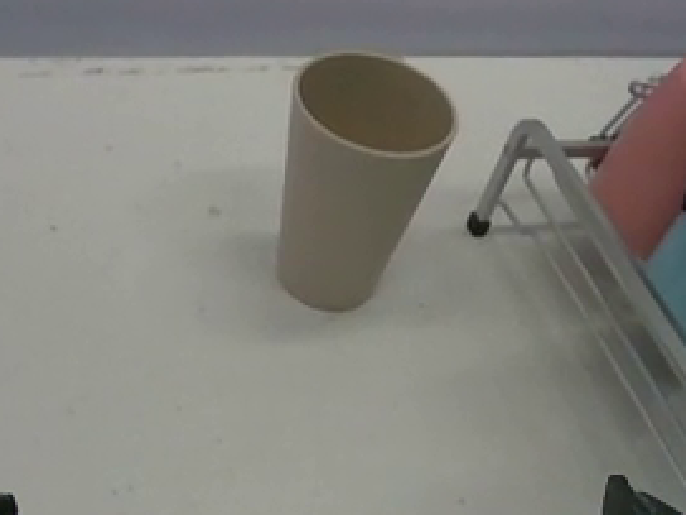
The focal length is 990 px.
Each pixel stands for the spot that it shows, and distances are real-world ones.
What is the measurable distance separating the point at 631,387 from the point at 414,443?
15.2cm

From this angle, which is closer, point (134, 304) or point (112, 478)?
point (112, 478)

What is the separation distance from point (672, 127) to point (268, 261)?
9.64 inches

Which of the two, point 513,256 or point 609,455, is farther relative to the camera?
point 513,256

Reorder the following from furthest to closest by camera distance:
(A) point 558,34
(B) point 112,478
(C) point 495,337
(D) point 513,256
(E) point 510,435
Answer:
1. (A) point 558,34
2. (D) point 513,256
3. (C) point 495,337
4. (E) point 510,435
5. (B) point 112,478

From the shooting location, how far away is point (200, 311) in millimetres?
560

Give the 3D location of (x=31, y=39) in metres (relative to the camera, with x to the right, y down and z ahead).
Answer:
(-0.219, -0.151, 0.722)

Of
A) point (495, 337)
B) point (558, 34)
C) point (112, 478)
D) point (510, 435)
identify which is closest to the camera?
point (112, 478)

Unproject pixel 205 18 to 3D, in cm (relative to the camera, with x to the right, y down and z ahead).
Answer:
(-10.1, -17.3, 75.8)

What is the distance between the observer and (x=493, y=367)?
578mm

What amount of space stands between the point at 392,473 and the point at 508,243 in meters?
0.214

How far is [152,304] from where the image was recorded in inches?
21.92

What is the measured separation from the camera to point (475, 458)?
527mm

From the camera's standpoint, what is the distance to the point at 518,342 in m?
0.598

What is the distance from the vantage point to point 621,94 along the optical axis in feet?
2.723

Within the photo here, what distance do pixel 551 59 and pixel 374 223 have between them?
0.386 m

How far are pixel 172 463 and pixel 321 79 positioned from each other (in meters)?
0.216

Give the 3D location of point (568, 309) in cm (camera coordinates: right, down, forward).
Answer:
(14.4, 3.4, 62.9)

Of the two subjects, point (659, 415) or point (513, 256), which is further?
point (513, 256)

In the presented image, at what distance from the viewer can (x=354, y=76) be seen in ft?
1.807

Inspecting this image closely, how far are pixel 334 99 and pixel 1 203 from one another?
0.206 meters

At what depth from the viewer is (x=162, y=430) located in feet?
1.629

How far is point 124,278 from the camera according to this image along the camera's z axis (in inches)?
22.26
